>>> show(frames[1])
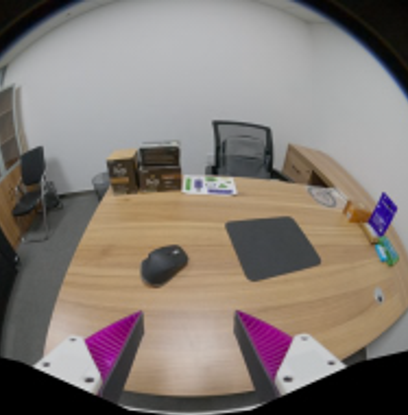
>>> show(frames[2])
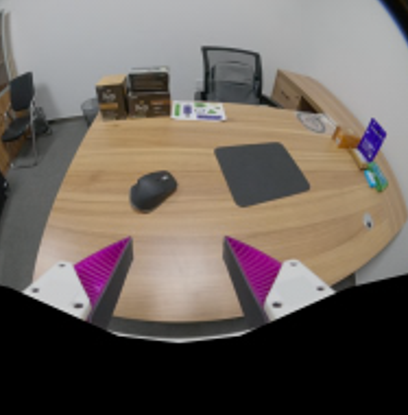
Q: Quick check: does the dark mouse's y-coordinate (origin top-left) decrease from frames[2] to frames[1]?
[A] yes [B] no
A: [B] no
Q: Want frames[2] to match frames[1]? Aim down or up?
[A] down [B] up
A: [B] up
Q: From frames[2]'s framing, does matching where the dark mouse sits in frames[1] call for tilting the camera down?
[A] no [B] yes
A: [A] no
